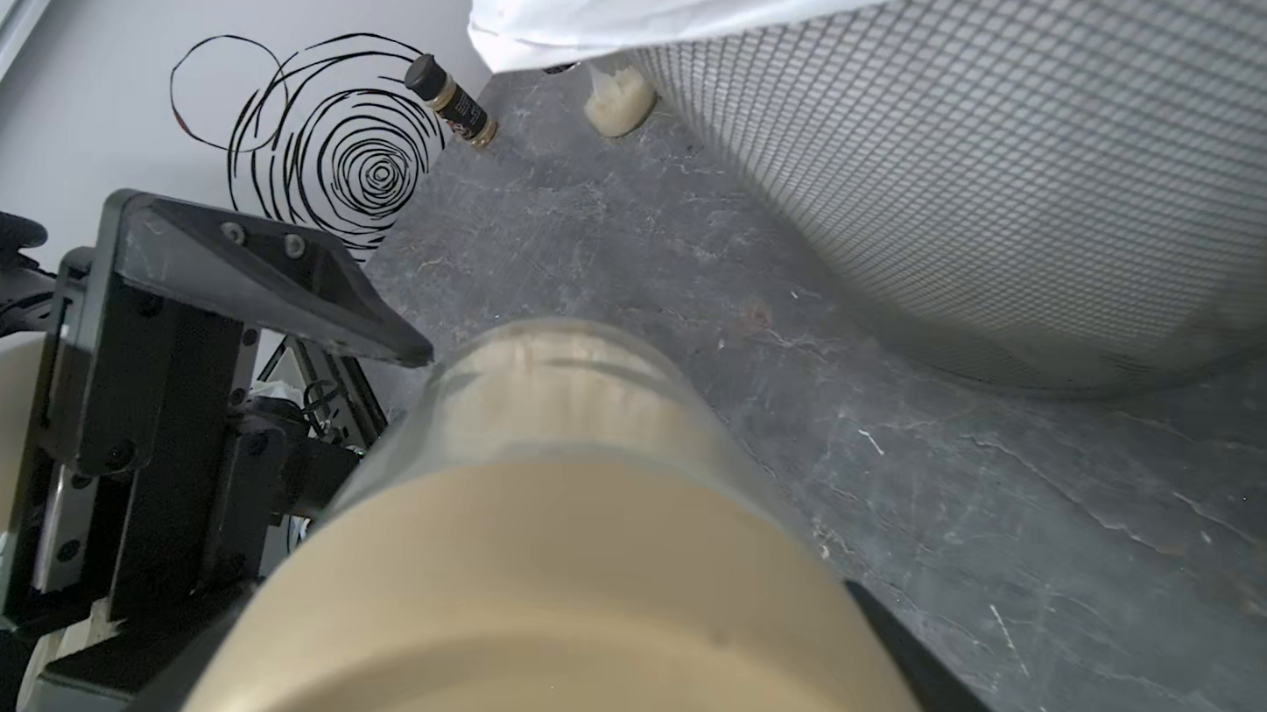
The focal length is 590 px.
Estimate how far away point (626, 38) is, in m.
0.110
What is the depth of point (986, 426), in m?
0.276
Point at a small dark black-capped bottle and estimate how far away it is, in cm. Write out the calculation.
Location: (430, 81)
Edge pixels: (412, 63), (490, 141)
Span in the image = sqrt((490 - 412)^2 + (141 - 63)^2) = 110 px
Physical span: about 11.3 cm
Depth = focal length * physical span / span in the image = 590 * 11.3 / 110 = 60.6 cm
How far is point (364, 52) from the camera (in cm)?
71.2
